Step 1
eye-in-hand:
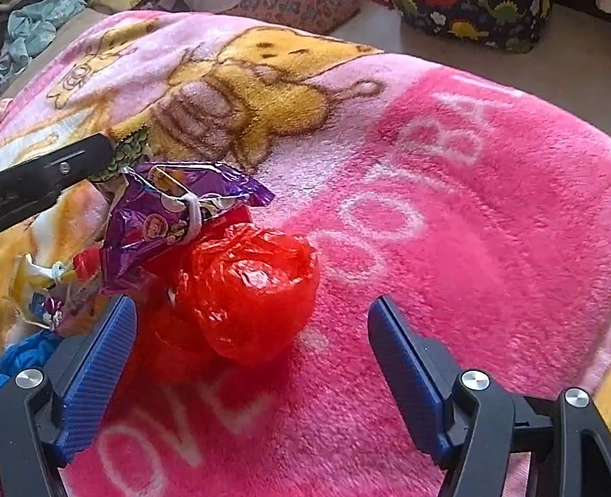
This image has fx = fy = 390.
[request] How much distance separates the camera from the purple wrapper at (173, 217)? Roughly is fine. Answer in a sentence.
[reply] In camera coordinates, the purple wrapper at (173, 217) has a depth of 156 mm.
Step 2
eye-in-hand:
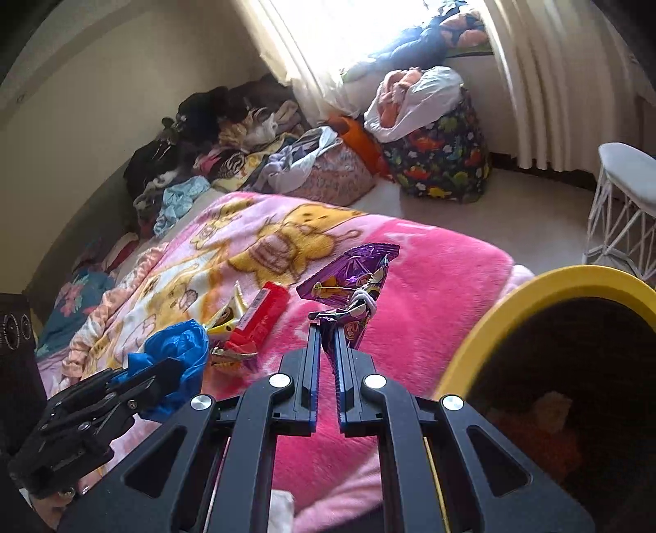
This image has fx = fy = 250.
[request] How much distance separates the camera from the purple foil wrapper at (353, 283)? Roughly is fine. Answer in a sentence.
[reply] The camera is separated from the purple foil wrapper at (353, 283) by 140 mm.
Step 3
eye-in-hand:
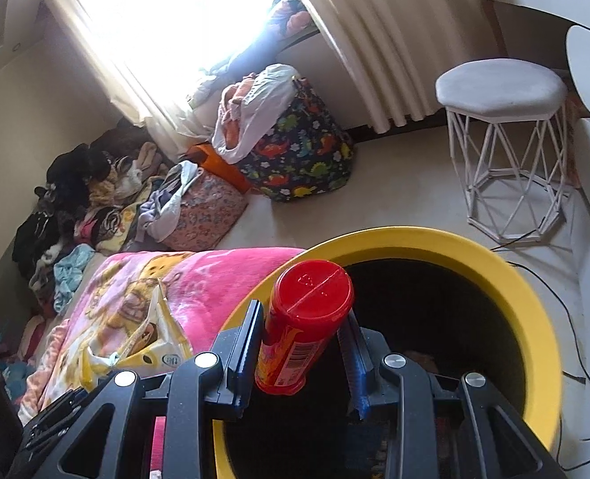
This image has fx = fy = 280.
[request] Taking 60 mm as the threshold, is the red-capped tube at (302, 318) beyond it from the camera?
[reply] Yes
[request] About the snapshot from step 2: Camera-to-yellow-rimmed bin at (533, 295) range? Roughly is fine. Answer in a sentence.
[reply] The distance from the camera to the yellow-rimmed bin at (533, 295) is 146 mm.
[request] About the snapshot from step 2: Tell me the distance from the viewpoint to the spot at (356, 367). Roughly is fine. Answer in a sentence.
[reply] The spot at (356, 367) is at a depth of 88 mm.
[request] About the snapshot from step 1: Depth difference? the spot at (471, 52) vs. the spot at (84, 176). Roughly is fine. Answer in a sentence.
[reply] The extra depth of the spot at (471, 52) over the spot at (84, 176) is 788 mm.
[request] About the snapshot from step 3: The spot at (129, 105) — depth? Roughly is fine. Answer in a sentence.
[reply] The z-distance from the camera to the spot at (129, 105) is 1600 mm.
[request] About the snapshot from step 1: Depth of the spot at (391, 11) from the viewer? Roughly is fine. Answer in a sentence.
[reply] The spot at (391, 11) has a depth from the camera of 1172 mm.
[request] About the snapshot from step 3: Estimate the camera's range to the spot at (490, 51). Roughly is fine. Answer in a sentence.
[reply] The estimated depth of the spot at (490, 51) from the camera is 678 mm.
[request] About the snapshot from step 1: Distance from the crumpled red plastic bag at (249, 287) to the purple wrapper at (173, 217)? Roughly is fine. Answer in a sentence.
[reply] The distance separating the purple wrapper at (173, 217) and the crumpled red plastic bag at (249, 287) is roughly 48 mm.
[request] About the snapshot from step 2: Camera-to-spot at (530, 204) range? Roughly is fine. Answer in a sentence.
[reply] Relative to the camera, the spot at (530, 204) sits at a depth of 821 mm.
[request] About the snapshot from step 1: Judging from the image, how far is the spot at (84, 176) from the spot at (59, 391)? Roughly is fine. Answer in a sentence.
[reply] The distance separating the spot at (84, 176) and the spot at (59, 391) is roughly 119 mm.
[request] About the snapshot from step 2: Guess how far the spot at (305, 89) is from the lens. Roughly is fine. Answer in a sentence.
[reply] The z-distance from the camera to the spot at (305, 89) is 1424 mm.
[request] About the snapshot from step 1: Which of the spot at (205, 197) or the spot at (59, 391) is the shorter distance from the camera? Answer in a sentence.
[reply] Between the spot at (59, 391) and the spot at (205, 197), the nearer to the camera turns out to be the spot at (59, 391).
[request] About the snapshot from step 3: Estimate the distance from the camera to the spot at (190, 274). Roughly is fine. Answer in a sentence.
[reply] The spot at (190, 274) appears at a camera distance of 400 mm.
